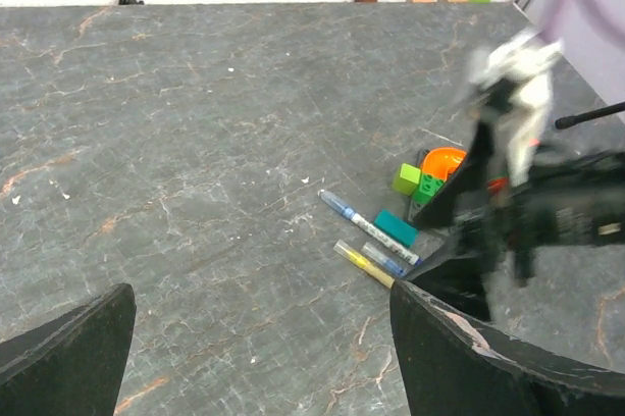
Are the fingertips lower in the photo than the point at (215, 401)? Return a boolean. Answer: False
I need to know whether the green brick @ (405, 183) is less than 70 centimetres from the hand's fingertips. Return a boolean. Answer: True
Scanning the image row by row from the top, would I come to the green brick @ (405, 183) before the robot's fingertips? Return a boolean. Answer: True
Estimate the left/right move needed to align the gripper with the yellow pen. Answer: 8.6 centimetres to the right
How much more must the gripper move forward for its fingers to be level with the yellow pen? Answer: 22.0 centimetres
